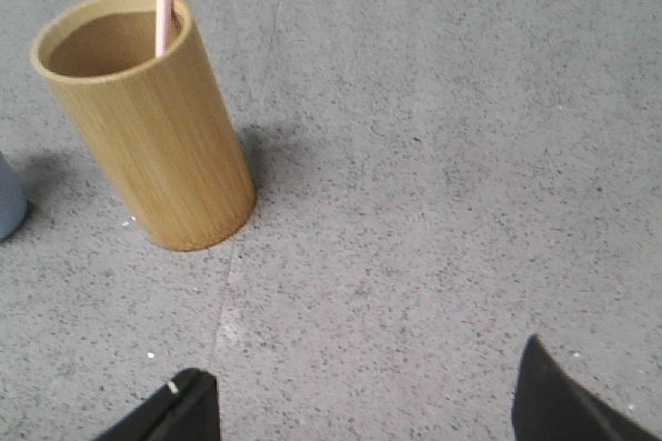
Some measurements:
The lateral offset of the blue cup from the gripper fingertips is 23.5 cm to the left.
Along where the gripper points, the separation between its tips and the blue cup is 26.8 cm.
